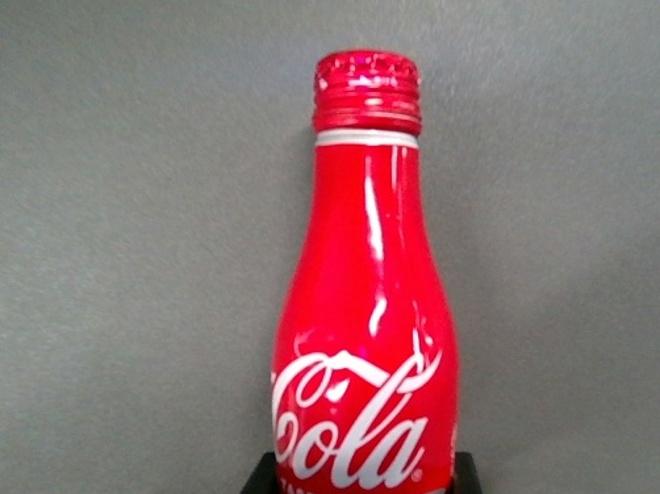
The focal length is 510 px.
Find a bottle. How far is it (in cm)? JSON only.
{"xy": [364, 359], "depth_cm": 11.2}
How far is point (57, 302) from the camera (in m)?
0.154
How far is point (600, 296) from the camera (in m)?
0.171
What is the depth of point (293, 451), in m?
0.120
